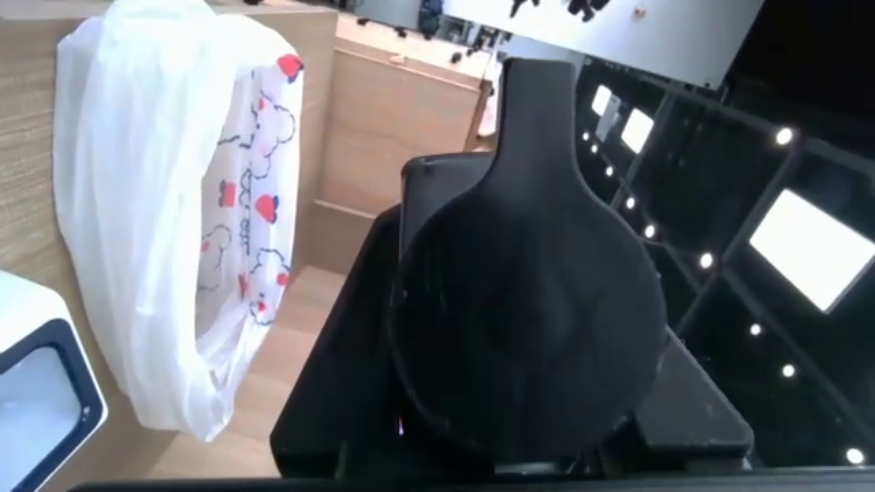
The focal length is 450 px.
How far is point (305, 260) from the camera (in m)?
0.894
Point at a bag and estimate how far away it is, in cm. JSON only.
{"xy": [181, 75], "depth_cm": 26.9}
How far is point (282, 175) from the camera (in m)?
0.413
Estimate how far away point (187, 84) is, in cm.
27.2
